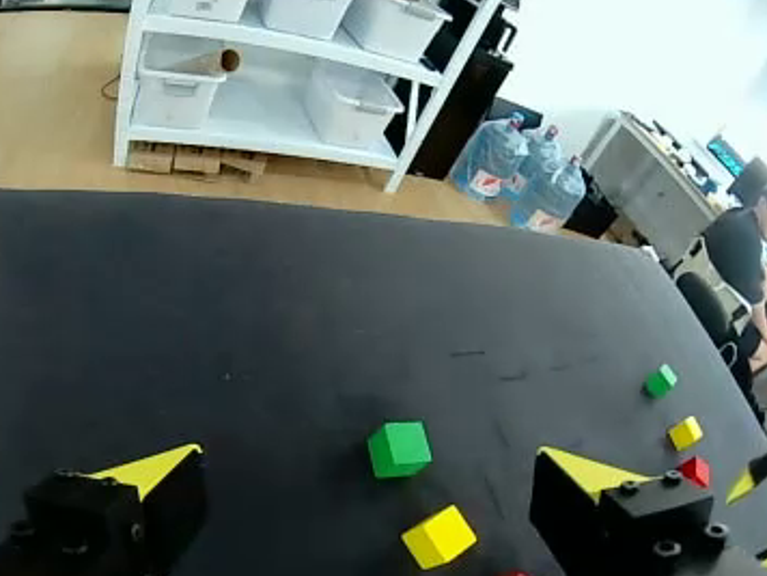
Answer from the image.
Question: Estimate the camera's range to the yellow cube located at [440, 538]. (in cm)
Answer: Somewhere near 24.9 cm.

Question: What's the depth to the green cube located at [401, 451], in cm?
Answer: I'd estimate 28.4 cm.

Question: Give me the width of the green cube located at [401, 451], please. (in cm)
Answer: Roughly 3.9 cm.

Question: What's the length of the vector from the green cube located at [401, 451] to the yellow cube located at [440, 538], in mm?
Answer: approx 63 mm

